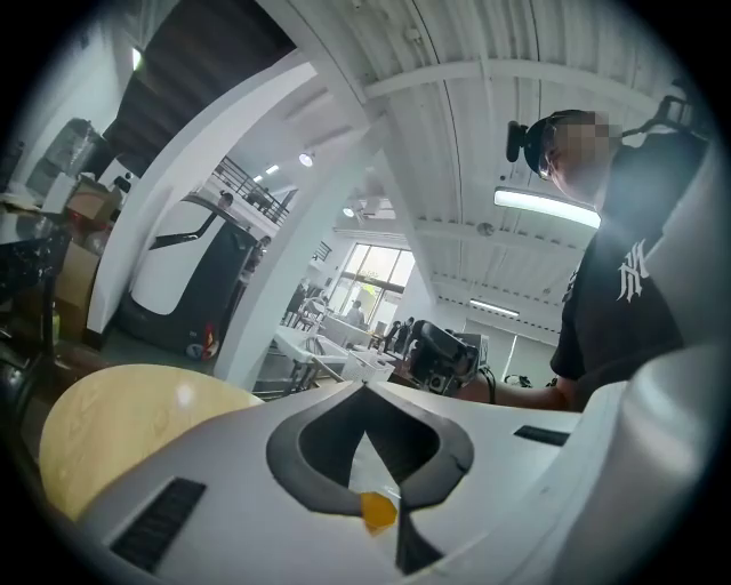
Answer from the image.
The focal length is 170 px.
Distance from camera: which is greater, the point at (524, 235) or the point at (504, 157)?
point at (524, 235)
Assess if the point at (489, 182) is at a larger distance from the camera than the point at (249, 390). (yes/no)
yes
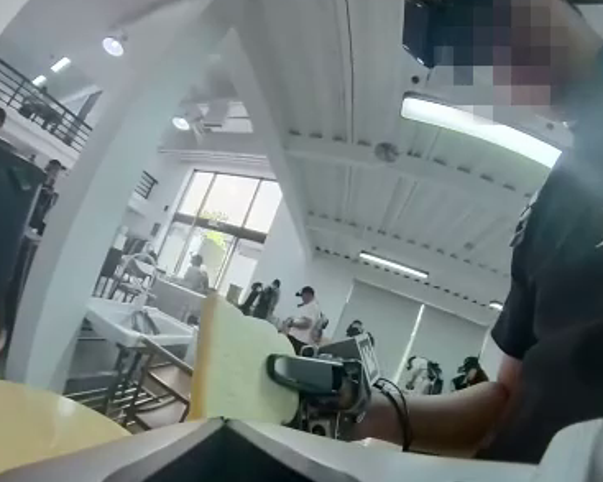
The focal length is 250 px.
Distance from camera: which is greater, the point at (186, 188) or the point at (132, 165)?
point at (186, 188)
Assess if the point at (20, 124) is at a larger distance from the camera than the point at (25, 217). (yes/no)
yes
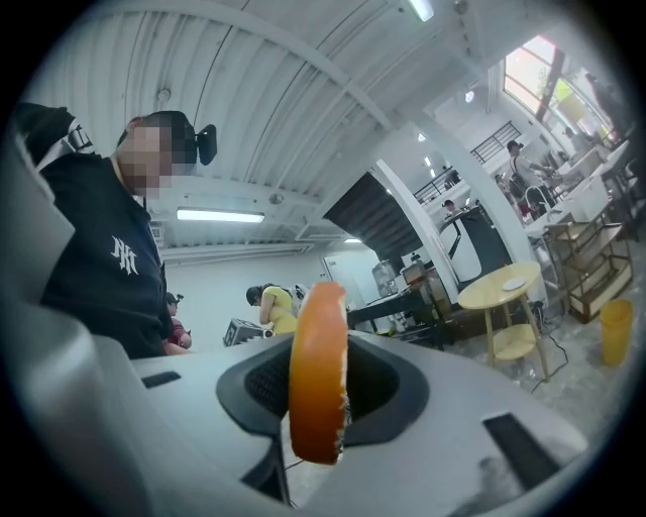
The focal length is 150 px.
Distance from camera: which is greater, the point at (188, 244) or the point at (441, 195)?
point at (441, 195)
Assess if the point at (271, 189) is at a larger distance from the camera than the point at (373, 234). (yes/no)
no
